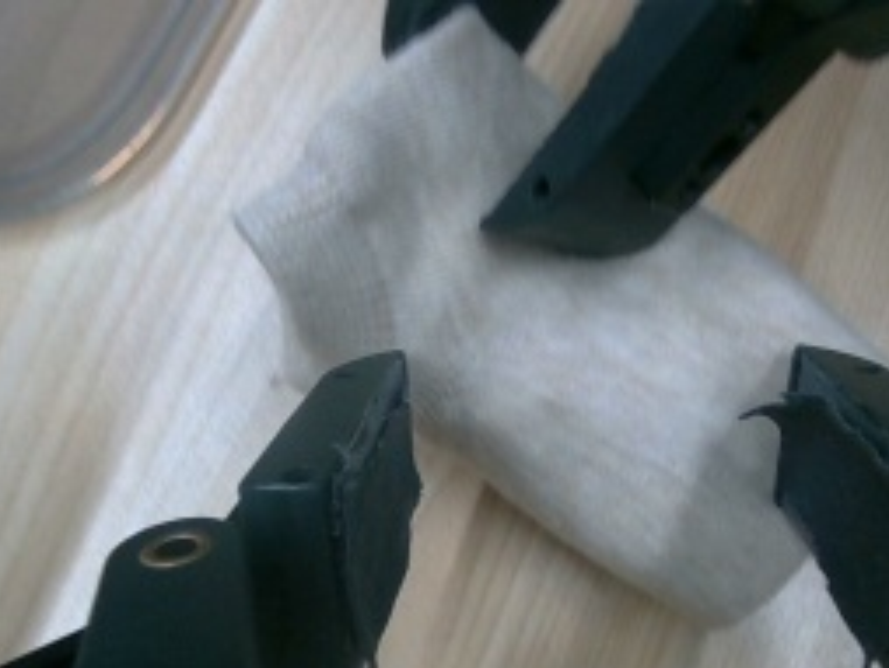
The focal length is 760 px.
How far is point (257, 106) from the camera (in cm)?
14.1
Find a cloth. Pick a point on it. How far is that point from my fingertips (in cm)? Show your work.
Where the fingertips would meet: at (579, 387), depth ≈ 10.8 cm
Cloth: at (593, 361), depth ≈ 11.0 cm
Ahead = object depth − fingertip depth = 11.0 − 10.8 = 0.2 cm
Right of the fingertips ≈ 0.2 cm
Down from the fingertips ≈ -0.4 cm
Distance = √(ahead² + right² + down²) = √(0.2² + 0.2² + (-0.4)²) = 0.5 cm
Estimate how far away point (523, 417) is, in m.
0.109
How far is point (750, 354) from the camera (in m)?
0.102
